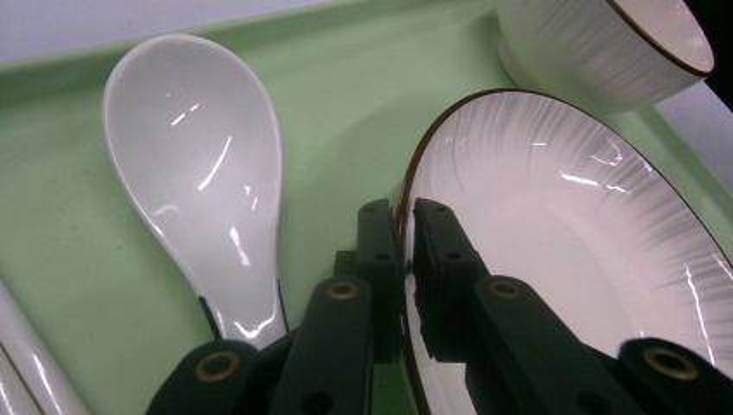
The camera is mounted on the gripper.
[request] 0.02 metres of clearance, enough for the white spoon? Return JSON.
[reply] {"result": false}
[request] What size is the white spoon along its longest edge? [m] Return JSON.
[reply] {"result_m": 0.078}
[request] Depth to the white spoon, please. [m] Return JSON.
[reply] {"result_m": 0.100}
